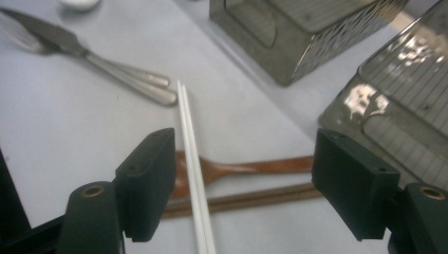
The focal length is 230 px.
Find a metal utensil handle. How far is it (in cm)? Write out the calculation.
Location: (161, 94)
Endpoints: (88, 60), (176, 102)
Apparent size = √((176 − 88)² + (102 − 60)²) = 98 px
Physical size ≈ 10.6 cm
Distance = focal length × physical size ÷ apparent size = 230 × 10.6 ÷ 98 = 24.9 cm
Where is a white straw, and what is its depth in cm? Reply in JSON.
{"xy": [201, 214], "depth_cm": 18.7}
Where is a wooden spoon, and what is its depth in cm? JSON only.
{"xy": [217, 170], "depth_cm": 19.8}
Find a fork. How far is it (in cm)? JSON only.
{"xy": [150, 83], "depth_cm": 24.5}
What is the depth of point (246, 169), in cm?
20.3
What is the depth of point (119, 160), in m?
0.204
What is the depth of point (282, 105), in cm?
25.5
